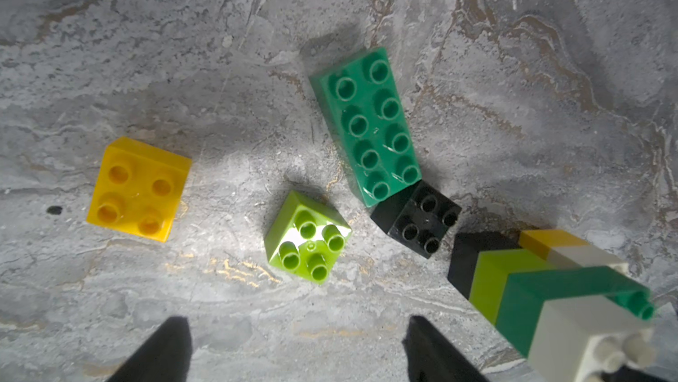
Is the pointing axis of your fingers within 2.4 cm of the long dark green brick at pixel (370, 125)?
No.
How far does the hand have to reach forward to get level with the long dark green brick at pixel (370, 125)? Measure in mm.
69 mm along the approach axis.
